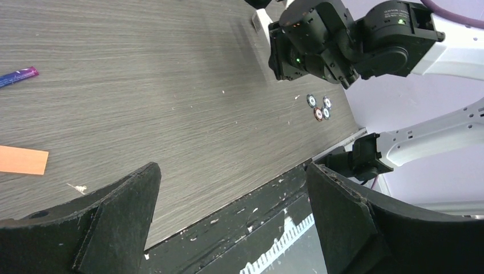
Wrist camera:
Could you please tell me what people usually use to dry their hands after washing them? A towel
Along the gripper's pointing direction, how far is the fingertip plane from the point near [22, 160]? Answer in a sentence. Ignoring sideways offset, the point near [22, 160] is ahead of the fingertips along the tool axis by 60 mm.
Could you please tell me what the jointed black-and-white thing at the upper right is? A robot arm
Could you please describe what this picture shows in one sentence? A wrist or gripper camera looks down at a wooden surface with a few small items on it, with dark gripper fingers at the bottom and a black-and-white robot arm at the upper right.
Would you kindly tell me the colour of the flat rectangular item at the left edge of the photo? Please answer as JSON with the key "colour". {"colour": "orange"}
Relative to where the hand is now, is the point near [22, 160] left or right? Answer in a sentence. To line up with the point near [22, 160], the gripper must shift left.
